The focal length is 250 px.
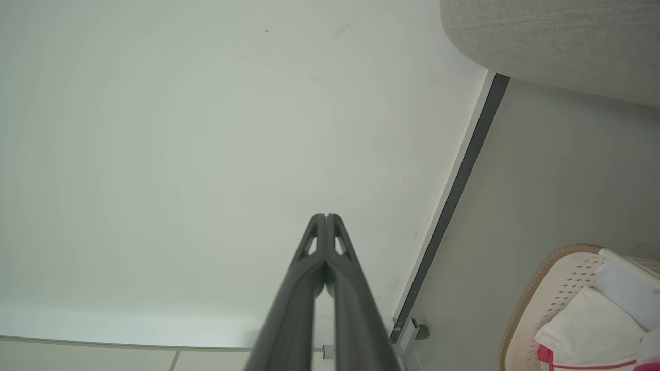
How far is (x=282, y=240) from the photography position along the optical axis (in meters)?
0.850

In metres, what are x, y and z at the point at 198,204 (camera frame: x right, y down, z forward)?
(-0.390, -0.005, 0.752)

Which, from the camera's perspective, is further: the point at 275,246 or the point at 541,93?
the point at 275,246

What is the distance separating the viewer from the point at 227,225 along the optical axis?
801 millimetres

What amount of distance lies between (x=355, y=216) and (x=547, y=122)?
0.526 metres

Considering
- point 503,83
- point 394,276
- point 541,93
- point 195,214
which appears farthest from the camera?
point 394,276

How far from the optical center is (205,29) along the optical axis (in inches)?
20.59

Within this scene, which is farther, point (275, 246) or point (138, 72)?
point (275, 246)

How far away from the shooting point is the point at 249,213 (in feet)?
2.570

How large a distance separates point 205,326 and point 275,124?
0.931m

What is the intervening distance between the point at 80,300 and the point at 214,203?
747mm

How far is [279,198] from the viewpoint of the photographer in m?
0.760

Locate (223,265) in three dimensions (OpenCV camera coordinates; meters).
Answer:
(-0.376, 0.211, 0.891)

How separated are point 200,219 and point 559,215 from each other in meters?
0.906

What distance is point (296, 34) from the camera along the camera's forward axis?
541 mm

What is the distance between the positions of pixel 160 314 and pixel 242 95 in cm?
94.2

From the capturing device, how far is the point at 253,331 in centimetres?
111.5

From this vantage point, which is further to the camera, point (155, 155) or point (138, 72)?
point (155, 155)

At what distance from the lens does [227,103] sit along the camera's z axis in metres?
0.607

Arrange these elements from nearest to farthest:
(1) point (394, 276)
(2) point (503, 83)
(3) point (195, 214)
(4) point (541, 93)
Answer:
(4) point (541, 93)
(2) point (503, 83)
(3) point (195, 214)
(1) point (394, 276)

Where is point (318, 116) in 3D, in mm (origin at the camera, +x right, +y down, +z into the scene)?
(-28, -226, 639)

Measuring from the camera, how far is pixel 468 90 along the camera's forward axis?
24.80 inches

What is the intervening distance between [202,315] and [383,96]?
1056 mm
